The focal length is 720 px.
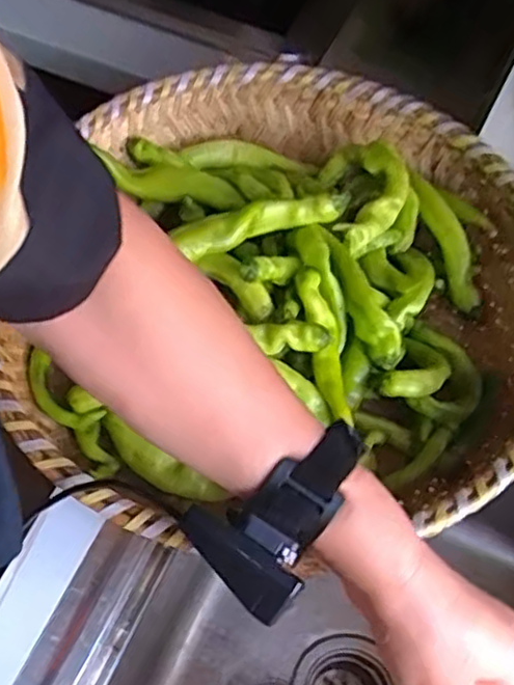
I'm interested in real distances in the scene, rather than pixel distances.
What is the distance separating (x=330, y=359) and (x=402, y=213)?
149 mm

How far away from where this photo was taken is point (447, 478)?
543 millimetres

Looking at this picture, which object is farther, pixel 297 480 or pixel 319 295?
pixel 319 295

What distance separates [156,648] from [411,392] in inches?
14.30

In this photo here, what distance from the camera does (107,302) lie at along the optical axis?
32.0 cm

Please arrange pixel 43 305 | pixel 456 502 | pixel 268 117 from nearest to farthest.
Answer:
pixel 43 305, pixel 456 502, pixel 268 117

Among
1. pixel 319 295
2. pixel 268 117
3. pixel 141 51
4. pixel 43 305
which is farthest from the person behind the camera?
pixel 141 51

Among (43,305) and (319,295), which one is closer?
(43,305)

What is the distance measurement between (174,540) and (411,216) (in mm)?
344

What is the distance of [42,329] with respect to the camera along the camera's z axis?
331mm

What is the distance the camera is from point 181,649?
0.664m

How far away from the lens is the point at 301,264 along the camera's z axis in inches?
22.36

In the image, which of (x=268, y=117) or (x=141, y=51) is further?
(x=141, y=51)

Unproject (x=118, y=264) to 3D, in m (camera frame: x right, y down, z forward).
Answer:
(-0.062, -0.032, 0.319)

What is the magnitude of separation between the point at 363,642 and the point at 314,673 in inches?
2.40

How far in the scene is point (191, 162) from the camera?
25.47 inches

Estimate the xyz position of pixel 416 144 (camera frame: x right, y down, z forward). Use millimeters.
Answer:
(131, -160, 664)

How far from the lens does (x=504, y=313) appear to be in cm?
61.6

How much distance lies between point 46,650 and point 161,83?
0.459 meters

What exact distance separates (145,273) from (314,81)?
38.5cm

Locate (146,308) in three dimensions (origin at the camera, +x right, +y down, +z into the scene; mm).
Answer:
(-51, -13, 322)

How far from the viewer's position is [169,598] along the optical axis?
68.6 cm

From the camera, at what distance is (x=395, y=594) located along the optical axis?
33.3 cm
